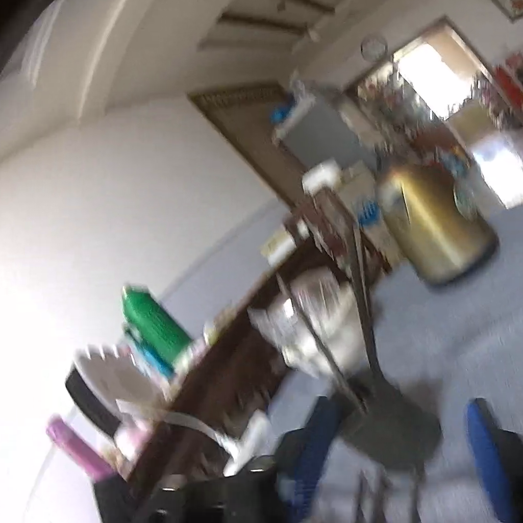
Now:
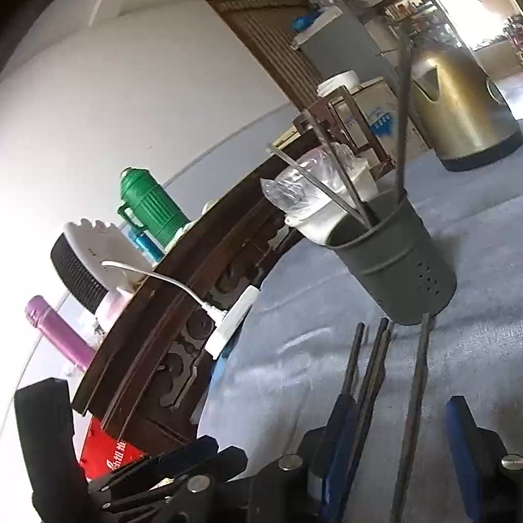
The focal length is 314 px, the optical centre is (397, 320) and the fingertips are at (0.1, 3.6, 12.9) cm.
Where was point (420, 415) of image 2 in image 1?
out of view
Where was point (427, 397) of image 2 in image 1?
out of view
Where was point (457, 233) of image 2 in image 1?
[441, 374]
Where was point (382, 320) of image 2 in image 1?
[379, 473]
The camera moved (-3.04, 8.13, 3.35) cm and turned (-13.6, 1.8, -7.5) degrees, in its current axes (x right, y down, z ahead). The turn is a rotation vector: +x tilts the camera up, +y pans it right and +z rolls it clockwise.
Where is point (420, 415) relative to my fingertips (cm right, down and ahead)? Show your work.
In image 1: out of view, so can't triangulate
Estimated depth ≈ 21.7 cm
Right of the camera ≈ 1.6 cm
Down from the camera ≈ 6.8 cm
Offset = (right, down, depth) - fingertips = (1.6, 6.8, 21.7) - (0.1, 3.6, 12.9) = (1.5, 3.2, 8.8) cm
Between the fingers? no
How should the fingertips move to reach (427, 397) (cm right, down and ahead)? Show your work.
In image 1: out of view, so can't triangulate
Estimated depth ≈ 22.5 cm
Right of the camera ≈ 2.2 cm
Down from the camera ≈ 5.7 cm
Offset = (right, down, depth) - fingertips = (2.2, 5.7, 22.5) - (0.1, 3.6, 12.9) = (2.1, 2.1, 9.6) cm
Between the fingers? no
